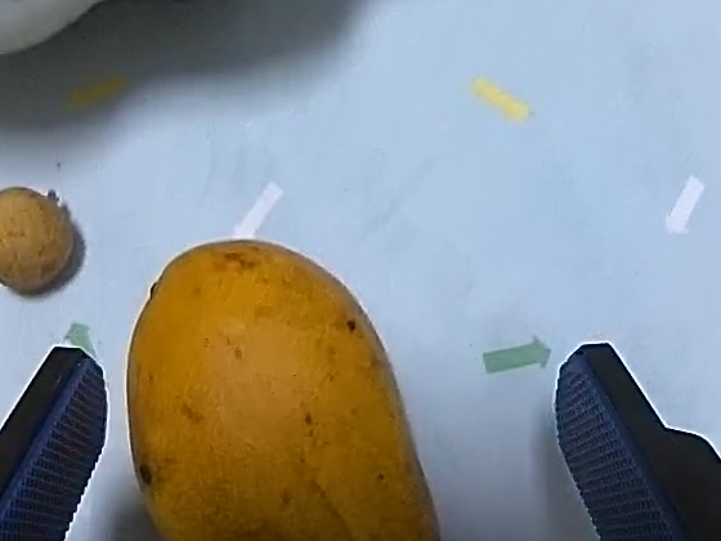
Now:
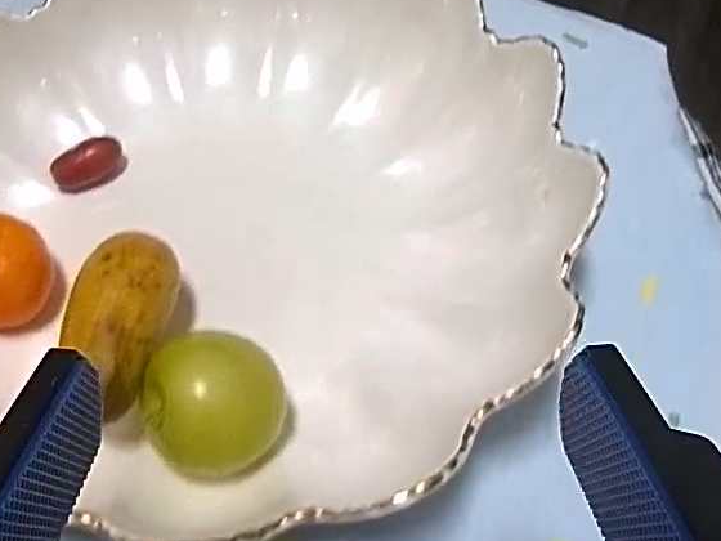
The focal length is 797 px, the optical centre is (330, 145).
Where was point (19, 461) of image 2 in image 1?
on the gripper
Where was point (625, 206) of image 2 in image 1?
out of view
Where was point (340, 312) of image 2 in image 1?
out of view
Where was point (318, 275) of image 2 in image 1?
out of view
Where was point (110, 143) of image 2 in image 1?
out of view
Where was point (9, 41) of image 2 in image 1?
out of view
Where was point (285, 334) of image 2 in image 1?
out of view
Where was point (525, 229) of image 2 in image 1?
out of view
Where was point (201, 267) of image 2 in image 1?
out of view
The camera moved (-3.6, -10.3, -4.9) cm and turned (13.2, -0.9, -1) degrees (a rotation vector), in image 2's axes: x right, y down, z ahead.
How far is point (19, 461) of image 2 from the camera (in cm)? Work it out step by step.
In image 1: it moves with the camera, so can't triangulate
Depth by eye ≈ 8.3 cm
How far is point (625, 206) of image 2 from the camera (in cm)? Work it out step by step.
In image 1: out of view, so can't triangulate
Depth by eye ≈ 32.4 cm
